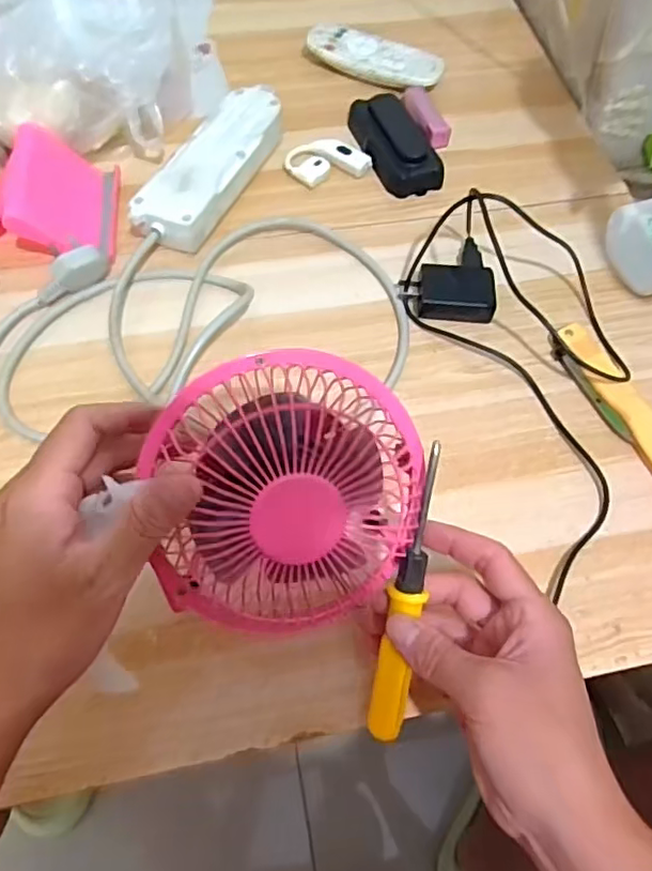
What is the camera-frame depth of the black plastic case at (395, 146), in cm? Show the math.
Edges: (364, 99), (423, 196)
Real span across the view ~ 9.5 cm
Apparent span = sqrt((423 - 364)**2 + (196 - 99)**2) = 114 px
Focal length ~ 620 px
Depth = focal length * real span / apparent span = 620 * 9.5 / 114 = 51.7 cm
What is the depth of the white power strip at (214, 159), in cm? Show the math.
Edges: (263, 86), (144, 232)
Real span across the view ~ 15.0 cm
Apparent span = sqrt((263 - 144)**2 + (232 - 86)**2) = 188 px
Depth = focal length * real span / apparent span = 620 * 15.0 / 188 = 49.5 cm
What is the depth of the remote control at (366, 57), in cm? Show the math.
Edges: (305, 39), (440, 80)
Real span across the view ~ 13.1 cm
Apparent span = sqrt((440 - 305)**2 + (80 - 39)**2) = 141 px
Depth = focal length * real span / apparent span = 620 * 13.1 / 141 = 57.6 cm
